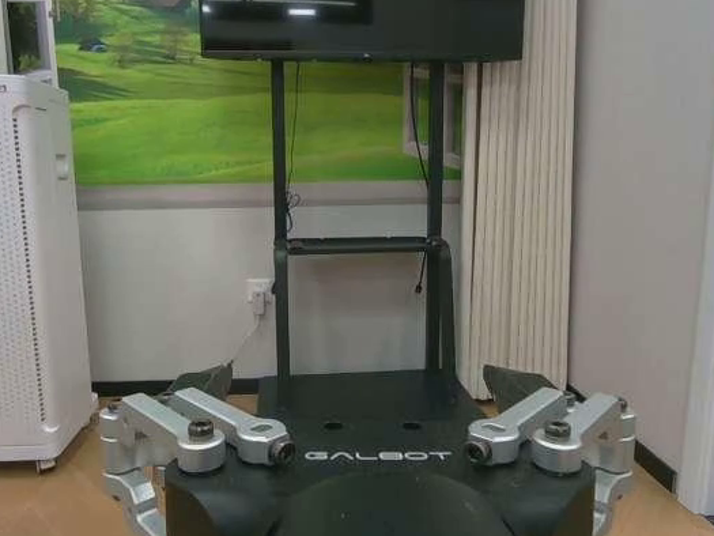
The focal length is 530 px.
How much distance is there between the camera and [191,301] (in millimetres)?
1893

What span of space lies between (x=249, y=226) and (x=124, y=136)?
20.45 inches

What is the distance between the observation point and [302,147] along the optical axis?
6.000 feet

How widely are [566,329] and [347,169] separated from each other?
945mm

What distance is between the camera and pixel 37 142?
1.305 m

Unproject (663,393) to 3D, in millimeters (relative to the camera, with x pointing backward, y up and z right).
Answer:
(-1458, -335, 815)

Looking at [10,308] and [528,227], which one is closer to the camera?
[10,308]

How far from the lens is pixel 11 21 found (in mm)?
1659

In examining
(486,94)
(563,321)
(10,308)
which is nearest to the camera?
(10,308)

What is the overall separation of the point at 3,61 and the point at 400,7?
125.3 cm

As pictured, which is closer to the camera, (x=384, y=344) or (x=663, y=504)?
(x=663, y=504)

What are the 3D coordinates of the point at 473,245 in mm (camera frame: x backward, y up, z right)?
(-1809, 77, 392)

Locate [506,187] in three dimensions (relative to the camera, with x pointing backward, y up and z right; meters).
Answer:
(-1.778, 0.269, 0.494)

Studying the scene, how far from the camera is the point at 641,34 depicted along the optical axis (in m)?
1.472

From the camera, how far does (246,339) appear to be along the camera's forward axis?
76.35 inches

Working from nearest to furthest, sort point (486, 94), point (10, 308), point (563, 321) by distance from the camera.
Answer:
1. point (10, 308)
2. point (486, 94)
3. point (563, 321)

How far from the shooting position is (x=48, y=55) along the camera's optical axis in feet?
5.541

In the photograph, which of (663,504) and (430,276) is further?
(430,276)

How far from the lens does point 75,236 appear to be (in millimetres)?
1546

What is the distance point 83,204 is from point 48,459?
83.6cm

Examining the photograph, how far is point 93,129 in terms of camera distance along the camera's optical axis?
174.7 centimetres

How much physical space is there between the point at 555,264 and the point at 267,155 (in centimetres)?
105.4

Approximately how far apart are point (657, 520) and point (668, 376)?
0.355 metres
